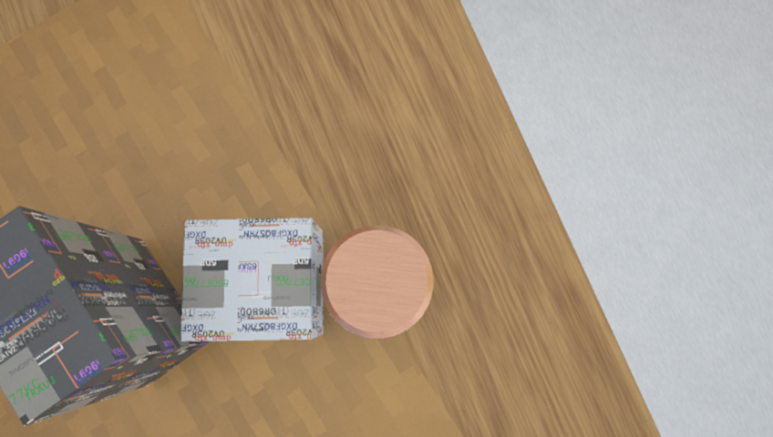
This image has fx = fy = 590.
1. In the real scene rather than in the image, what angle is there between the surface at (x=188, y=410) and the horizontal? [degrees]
About 0 degrees.
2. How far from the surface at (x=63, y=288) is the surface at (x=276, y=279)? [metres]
About 0.135 meters.
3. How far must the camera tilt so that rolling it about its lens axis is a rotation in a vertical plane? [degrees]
About 81 degrees.
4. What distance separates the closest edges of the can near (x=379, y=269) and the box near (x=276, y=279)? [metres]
About 0.010 meters.
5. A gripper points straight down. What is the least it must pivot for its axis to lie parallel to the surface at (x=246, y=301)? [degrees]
About 90 degrees.
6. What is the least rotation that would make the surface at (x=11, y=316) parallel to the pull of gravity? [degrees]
About 90 degrees.
